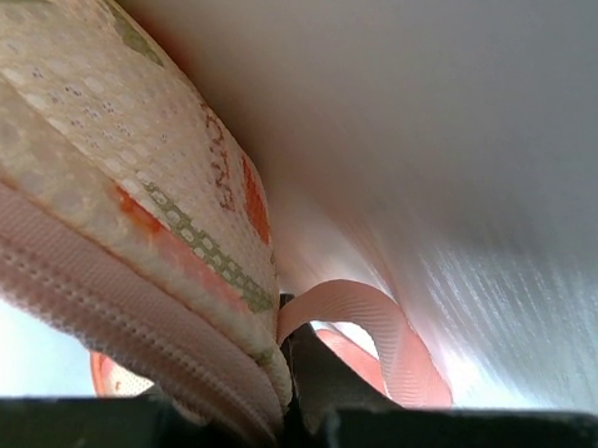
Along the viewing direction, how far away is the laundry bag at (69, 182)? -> Roughly 2.2 inches from the viewpoint.
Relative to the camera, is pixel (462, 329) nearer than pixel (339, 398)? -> no
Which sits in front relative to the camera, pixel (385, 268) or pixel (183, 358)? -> I'd say pixel (183, 358).
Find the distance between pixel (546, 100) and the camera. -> Around 1.9 inches.
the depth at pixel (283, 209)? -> Approximately 6.1 inches.
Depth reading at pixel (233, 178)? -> Estimated at 3.7 inches.
